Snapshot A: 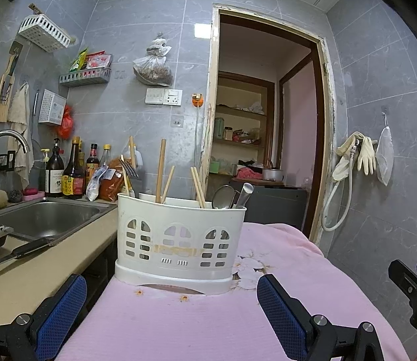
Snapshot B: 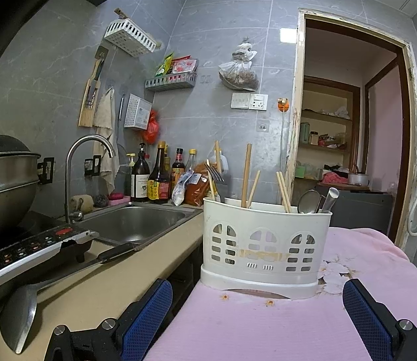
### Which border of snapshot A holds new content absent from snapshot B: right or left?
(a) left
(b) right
(b) right

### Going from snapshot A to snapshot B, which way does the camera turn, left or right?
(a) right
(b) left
(b) left

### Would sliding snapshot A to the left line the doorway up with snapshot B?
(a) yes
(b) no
(b) no

